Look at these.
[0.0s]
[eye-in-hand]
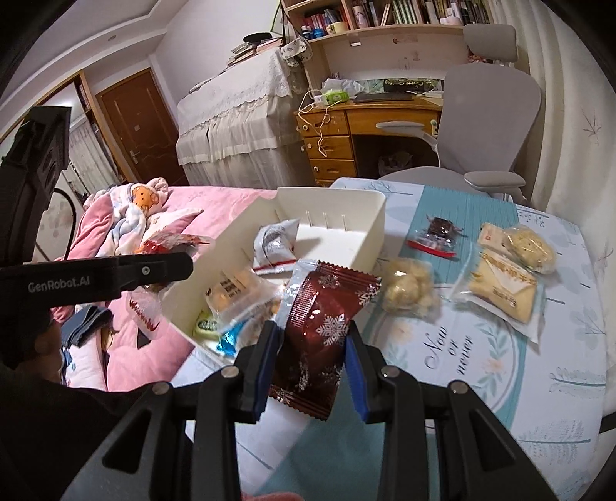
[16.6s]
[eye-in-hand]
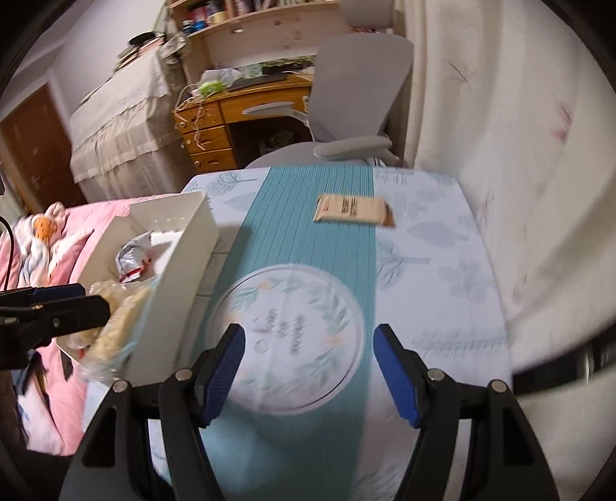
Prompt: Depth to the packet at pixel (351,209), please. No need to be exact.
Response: 15 in

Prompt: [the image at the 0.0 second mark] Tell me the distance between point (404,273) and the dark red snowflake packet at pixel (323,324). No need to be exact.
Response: 8 in

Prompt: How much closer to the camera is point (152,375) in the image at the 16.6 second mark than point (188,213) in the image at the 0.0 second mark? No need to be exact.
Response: 29 in

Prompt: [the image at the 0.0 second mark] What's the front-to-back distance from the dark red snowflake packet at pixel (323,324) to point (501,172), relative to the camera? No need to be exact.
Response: 12 in

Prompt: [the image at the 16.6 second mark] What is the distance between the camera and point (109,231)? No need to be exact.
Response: 13 in

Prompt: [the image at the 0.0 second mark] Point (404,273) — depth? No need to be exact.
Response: 11 in

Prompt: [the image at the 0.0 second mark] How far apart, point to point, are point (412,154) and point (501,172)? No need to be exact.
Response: 46 in

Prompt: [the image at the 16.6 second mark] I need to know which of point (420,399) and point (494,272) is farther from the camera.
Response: Point (494,272)

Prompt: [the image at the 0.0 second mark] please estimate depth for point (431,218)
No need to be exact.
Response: 15 in

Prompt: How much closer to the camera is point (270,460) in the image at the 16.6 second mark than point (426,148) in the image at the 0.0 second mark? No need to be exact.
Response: 44 in

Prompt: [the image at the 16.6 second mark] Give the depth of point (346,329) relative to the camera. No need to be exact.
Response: 11 in

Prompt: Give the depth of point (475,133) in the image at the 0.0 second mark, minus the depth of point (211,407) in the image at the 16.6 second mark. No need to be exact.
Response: 20 in

